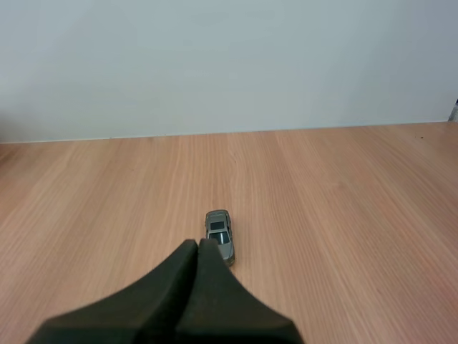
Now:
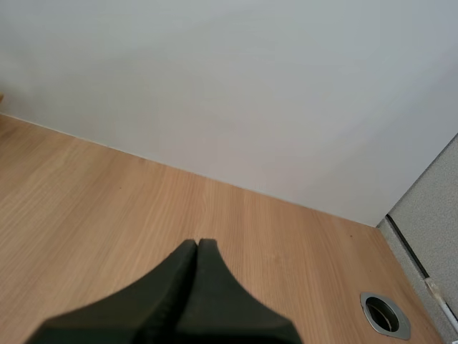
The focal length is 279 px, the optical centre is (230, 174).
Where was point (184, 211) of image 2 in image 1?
[212, 170]
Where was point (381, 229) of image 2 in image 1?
[456, 120]
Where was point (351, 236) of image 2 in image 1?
[421, 138]
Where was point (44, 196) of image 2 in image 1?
[51, 201]
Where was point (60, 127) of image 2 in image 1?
[56, 136]
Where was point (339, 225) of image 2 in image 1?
[401, 132]
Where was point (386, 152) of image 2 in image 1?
[433, 11]
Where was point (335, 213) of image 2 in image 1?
[391, 121]
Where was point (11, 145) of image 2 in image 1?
[9, 167]
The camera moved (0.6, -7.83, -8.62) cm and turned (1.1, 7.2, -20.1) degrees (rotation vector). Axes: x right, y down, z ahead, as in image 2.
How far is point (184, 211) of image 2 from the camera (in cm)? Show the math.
In image 1: (212, 170)
Lens distortion: small
With the camera's turn undone = (212, 170) rotated by (-1.1, -7.2, 20.1) degrees = (179, 163)
Parallax in y = 163 - 211 = -48 px
Pixels from centre = 163 - 174 = -11 px
Depth = (focal length × move down - pixels from centre × move ahead) / parallax = (279 × (-7.83) - (-11) × (-8.62)) / (-48) = (-2184.57 - 94.82) / (-48) = -2279.39 / (-48) = 47.5 cm
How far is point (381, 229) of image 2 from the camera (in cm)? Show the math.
In image 1: (456, 120)
Lens distortion: small
With the camera's turn undone = (456, 120) rotated by (-1.1, -7.2, 20.1) degrees = (407, 198)
Parallax in y = 198 - 229 = -31 px
Pixels from centre = 198 - 174 = 24 px
Depth = (focal length × move down - pixels from centre × move ahead) / parallax = (279 × (-7.83) - 24 × (-8.62)) / (-31) = (-2184.57 - (-206.88)) / (-31) = -1977.69 / (-31) = 63.8 cm
